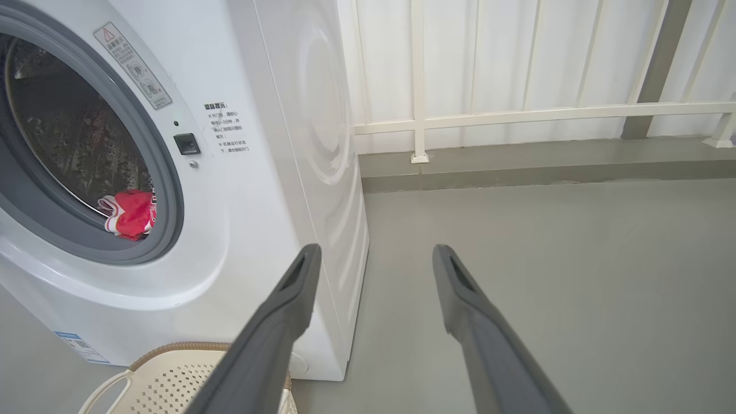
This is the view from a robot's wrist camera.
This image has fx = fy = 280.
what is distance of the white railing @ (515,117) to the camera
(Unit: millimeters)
1119 millimeters.

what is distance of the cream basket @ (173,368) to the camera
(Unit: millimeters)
507 millimeters.

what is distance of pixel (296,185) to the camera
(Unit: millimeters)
340 millimeters.

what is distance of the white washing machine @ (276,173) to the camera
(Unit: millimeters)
293 millimeters.

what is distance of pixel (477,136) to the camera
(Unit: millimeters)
1300 millimeters.

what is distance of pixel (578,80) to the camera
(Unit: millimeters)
1036 millimeters.

